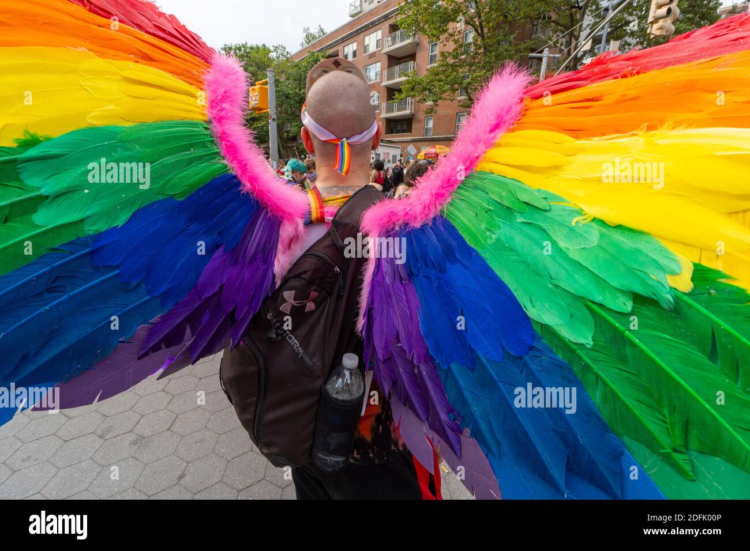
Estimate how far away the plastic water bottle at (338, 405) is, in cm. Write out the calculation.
Edges: (351, 353), (327, 472)
Real size: about 37.5 cm
Apparent size = sqrt((351 - 327)^2 + (472 - 353)^2) = 121 px
Focal length: about 350 px
Depth = focal length * real size / apparent size = 350 * 37.5 / 121 = 108.5 cm
